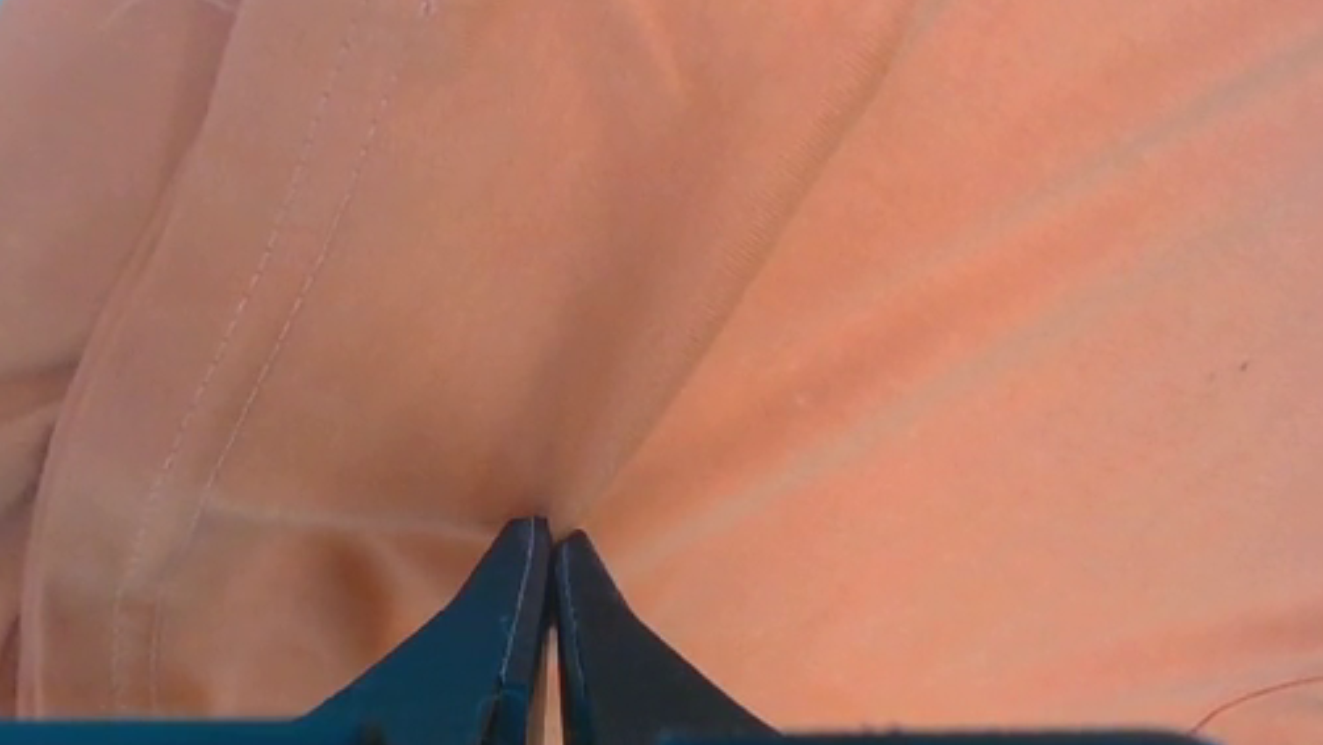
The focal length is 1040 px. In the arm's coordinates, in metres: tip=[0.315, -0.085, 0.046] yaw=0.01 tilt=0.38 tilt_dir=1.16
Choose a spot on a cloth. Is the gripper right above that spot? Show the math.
Cloth: pixel (858, 198)
Where the gripper would land: (526, 466)
Gap right in the picture ≈ 0.055 m
Gap up in the picture ≈ 0.038 m
Picture right, in the arm's axes = (cos(yaw), sin(yaw)) = (cos(0.01), sin(0.01)) = (1.000, 0.010)
Picture up, in the arm's axes = (-sin(yaw), cos(yaw)) = (-0.010, 1.000)
Move = gap right × picture right + gap up × picture up = 0.055 × (1.000, 0.010) + 0.038 × (-0.010, 1.000) = (0.055, 0.039) m
Target = tip + move = (0.315, -0.085) + (0.055, 0.039) = (0.370, -0.046) m
Distance to move = √(0.055² + 0.039²) = 0.067 m
Lined up (within 0.02 m)? 0.067 ≥ 0.02, so no
